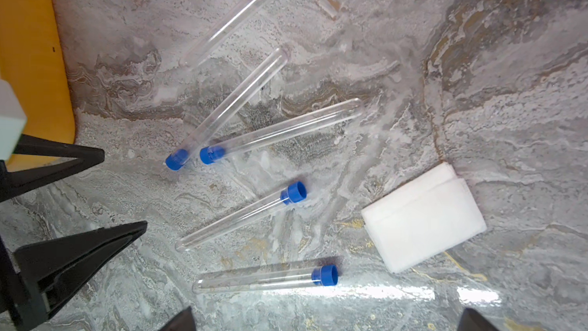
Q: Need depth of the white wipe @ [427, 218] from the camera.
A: 197 mm
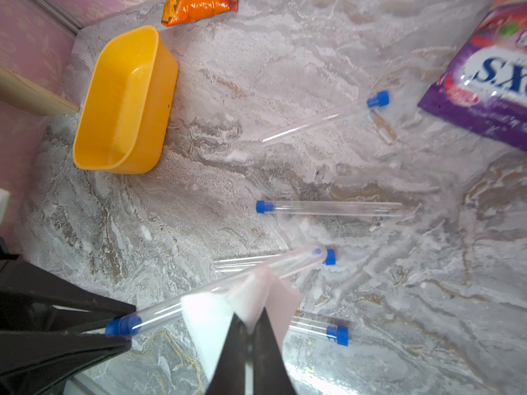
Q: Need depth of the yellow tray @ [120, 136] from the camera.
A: 454 mm
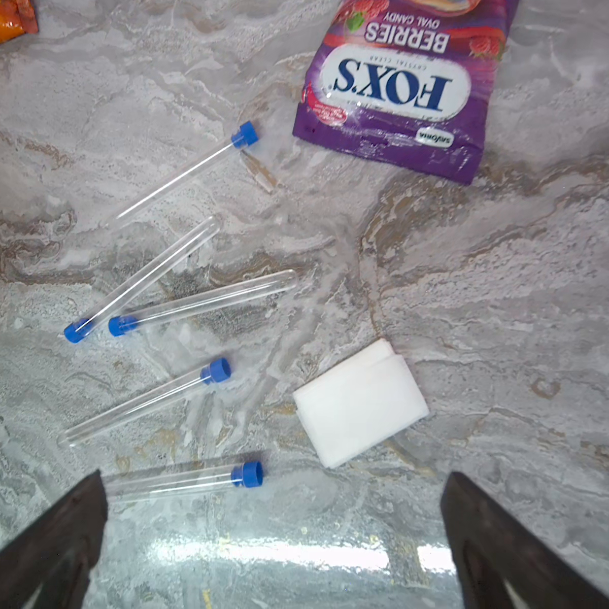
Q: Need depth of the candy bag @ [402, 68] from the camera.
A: 229 mm
